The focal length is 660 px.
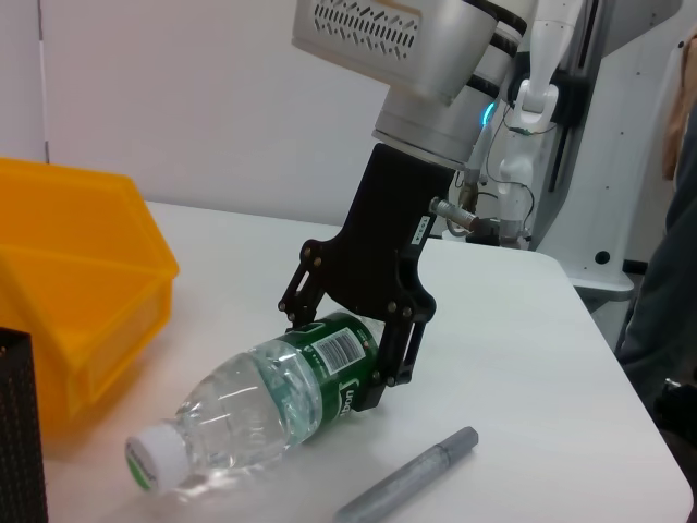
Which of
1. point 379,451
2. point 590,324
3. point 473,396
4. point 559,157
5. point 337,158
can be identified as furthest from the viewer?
point 559,157

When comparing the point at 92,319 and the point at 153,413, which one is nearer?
the point at 153,413

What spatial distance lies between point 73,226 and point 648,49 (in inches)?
71.62

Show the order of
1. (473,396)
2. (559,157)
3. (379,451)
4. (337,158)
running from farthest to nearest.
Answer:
(559,157)
(337,158)
(473,396)
(379,451)

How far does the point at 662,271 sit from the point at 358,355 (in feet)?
4.68

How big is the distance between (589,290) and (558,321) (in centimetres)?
158.1

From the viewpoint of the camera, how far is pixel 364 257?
0.37 metres

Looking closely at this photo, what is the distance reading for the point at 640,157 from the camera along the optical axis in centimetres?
195.5

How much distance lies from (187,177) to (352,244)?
0.45 meters

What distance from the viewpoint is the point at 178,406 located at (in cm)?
41.3

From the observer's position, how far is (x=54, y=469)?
1.154 ft

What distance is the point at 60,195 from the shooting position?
44.1 cm

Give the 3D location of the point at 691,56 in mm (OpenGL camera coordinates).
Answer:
(1052, 626, -2013)

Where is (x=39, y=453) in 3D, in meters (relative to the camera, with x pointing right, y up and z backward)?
(-0.126, -0.080, -0.281)

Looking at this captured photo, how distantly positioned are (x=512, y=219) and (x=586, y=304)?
42.6cm

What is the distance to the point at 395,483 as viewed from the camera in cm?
34.9

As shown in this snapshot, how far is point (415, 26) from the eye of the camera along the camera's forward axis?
0.29 meters

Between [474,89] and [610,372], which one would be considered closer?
[474,89]

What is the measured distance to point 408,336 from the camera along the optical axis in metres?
0.37

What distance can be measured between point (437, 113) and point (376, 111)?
427mm

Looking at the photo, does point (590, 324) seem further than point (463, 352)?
Yes

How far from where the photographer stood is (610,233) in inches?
80.40

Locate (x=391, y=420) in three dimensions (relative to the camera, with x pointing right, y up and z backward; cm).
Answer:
(3.2, -10.0, -42.4)
